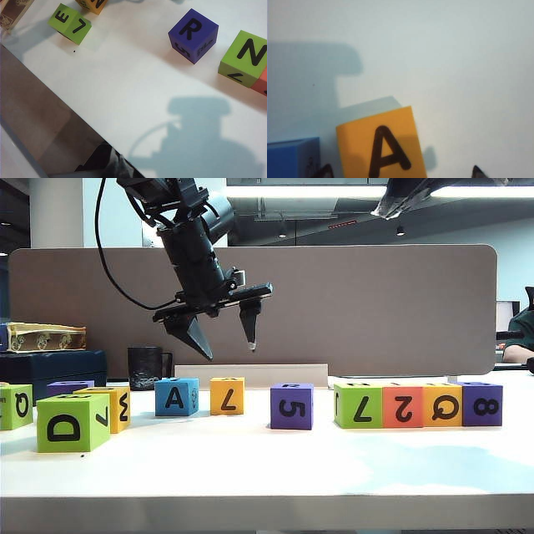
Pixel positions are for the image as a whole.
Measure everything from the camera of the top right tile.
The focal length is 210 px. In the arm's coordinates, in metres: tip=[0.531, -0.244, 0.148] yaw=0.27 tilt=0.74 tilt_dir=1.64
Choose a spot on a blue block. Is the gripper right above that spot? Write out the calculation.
Blue block: at (292, 168)
Where the gripper would land: (395, 160)
Error right in the image ~ -0.059 m
Error up in the image ~ -0.003 m
Image right, in the arm's axes = (cos(yaw), sin(yaw)) = (cos(0.27), sin(0.27)) = (0.964, 0.267)
Image up, in the arm's axes = (-sin(yaw), cos(yaw)) = (-0.267, 0.964)
Move = error right * image right + error up * image up = -0.059 * (0.964, 0.267) + (-0.003) * (-0.267, 0.964) = (-0.056, -0.019) m
New position = tip + move = (0.531, -0.244) + (-0.056, -0.019) = (0.475, -0.263) m
Length of the move = sqrt((-0.056)**2 + (-0.019)**2) = 0.059 m
Lined up (within 0.02 m)? 0.059 >= 0.02, so no
